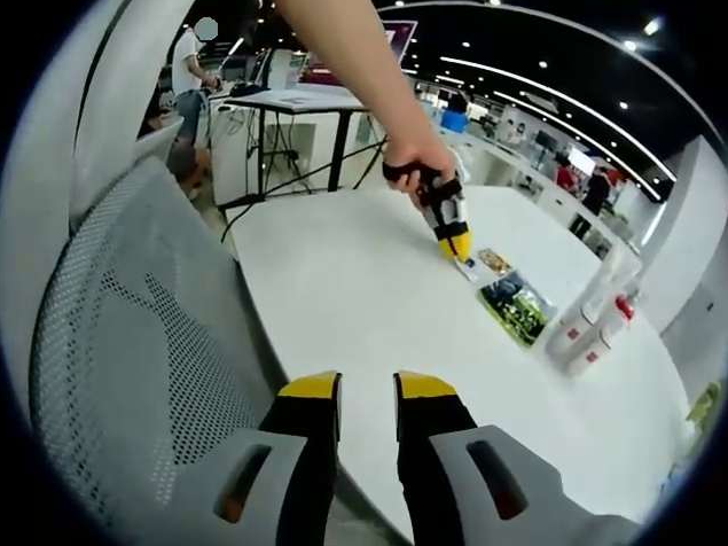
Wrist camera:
I want to know how far the small flat packet at <468, 270> is from the camera. [m] A rough figure will do.
Answer:
0.36
depth from camera for pixel <264, 359>
[m] A rough figure will do.
Answer:
0.21
what is distance of pixel <334, 272> to the camera
[m] A rough figure will do.
Answer:
0.30
